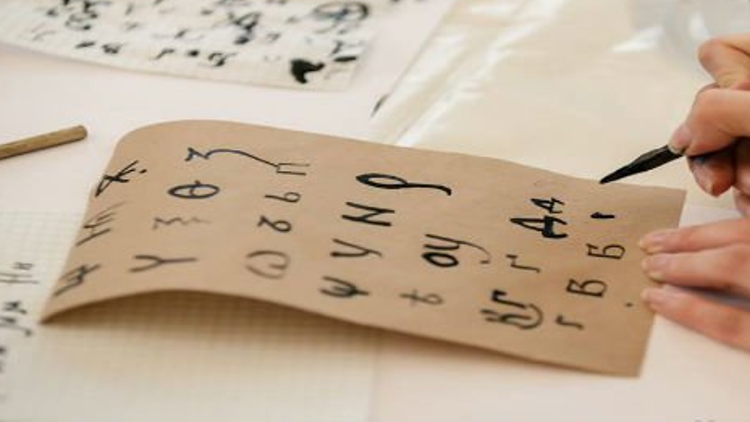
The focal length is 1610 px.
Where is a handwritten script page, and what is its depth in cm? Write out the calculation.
Position in the image: (374, 238)
Opposite edges: (92, 204), (650, 282)
Size in pixels = sqrt((650 - 92)**2 + (282 - 204)**2) = 563 px
Real size ~ 20.4 cm
Depth = focal length * real size / size in pixels = 1610 * 20.4 / 563 = 58.3 cm
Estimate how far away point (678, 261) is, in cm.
58.7
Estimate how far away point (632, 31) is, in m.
0.719
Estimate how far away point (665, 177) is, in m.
0.648
